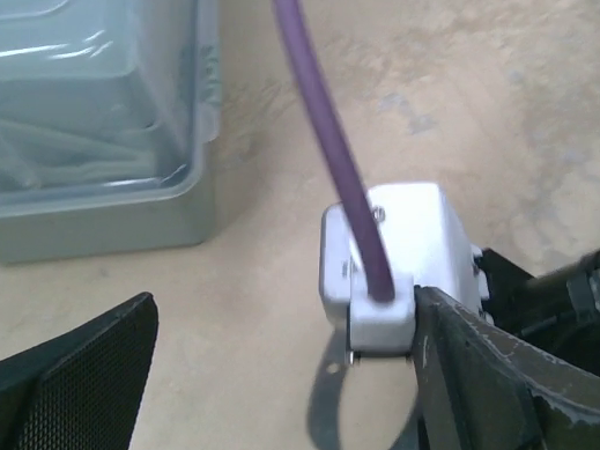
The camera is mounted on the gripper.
Find the distance between pixel (x=460, y=346) and the camera.
[A] 18 centimetres
[B] 29 centimetres
[C] 47 centimetres
[D] 11 centimetres
[D] 11 centimetres

What distance separates pixel (x=590, y=39) from the camera?
[A] 85 centimetres
[B] 49 centimetres
[B] 49 centimetres

Please compare pixel (x=197, y=157) and pixel (x=571, y=445) and say which is nearer to the camera.
[A] pixel (x=571, y=445)
[B] pixel (x=197, y=157)
[A] pixel (x=571, y=445)

how much behind pixel (x=269, y=410) is pixel (x=348, y=35)
[A] 49 centimetres
[B] 86 centimetres
[C] 28 centimetres
[D] 16 centimetres
[D] 16 centimetres

Need depth of pixel (x=349, y=422) from the camera.
[A] 8 centimetres
[B] 34 centimetres
[C] 17 centimetres
[B] 34 centimetres

